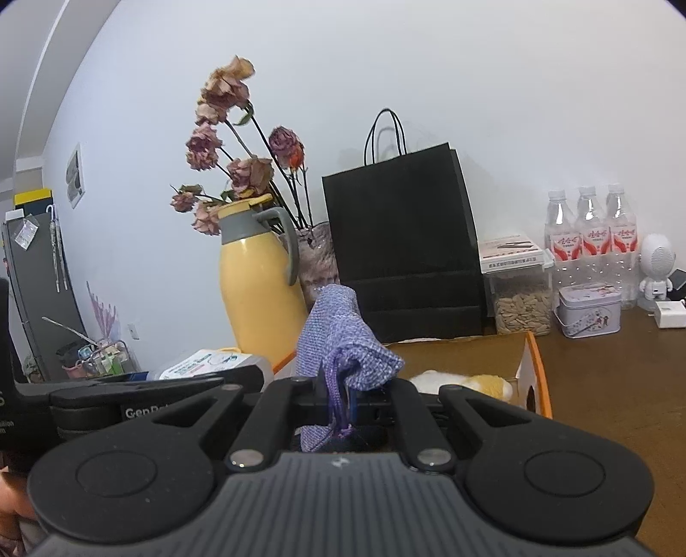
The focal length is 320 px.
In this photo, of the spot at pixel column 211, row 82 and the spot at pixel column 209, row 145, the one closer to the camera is the spot at pixel column 211, row 82.
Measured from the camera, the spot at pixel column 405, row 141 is 56.9 cm away.
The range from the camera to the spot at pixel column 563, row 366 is 34.8 cm.
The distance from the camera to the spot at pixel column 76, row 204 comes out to 146.4 cm.
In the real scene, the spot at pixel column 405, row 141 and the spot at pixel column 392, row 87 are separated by 11.9 cm, point to point.
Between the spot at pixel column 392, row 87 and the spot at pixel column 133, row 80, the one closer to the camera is the spot at pixel column 392, row 87.
